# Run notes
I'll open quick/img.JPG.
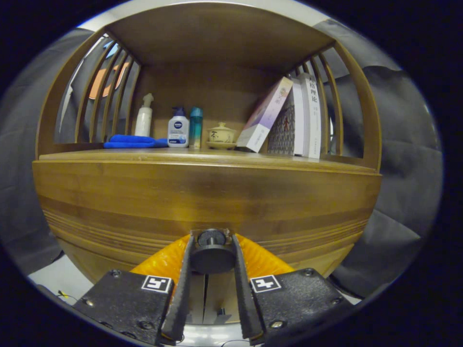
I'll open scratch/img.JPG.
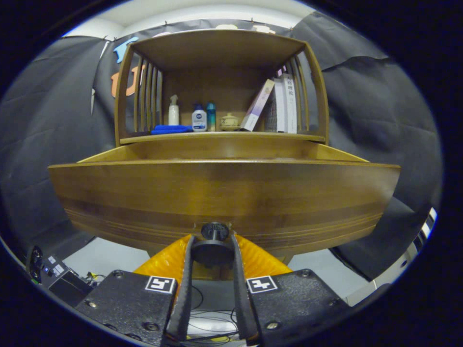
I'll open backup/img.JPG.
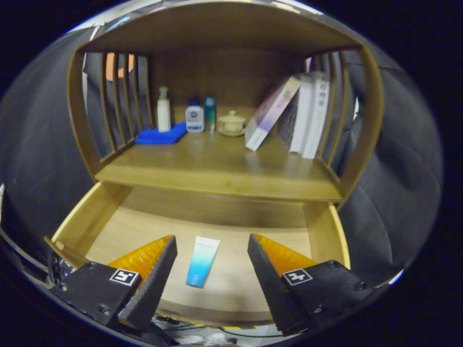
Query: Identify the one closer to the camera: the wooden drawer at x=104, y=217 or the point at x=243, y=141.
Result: The wooden drawer at x=104, y=217.
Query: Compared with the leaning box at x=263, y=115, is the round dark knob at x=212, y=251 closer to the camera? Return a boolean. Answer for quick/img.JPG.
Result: True
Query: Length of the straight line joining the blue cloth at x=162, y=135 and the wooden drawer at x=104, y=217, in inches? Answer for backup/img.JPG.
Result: 11.9 in.
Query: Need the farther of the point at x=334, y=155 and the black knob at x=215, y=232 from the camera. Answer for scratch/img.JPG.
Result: The point at x=334, y=155.
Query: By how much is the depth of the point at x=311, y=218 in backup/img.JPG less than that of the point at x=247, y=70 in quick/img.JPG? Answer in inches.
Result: 4.9 in.
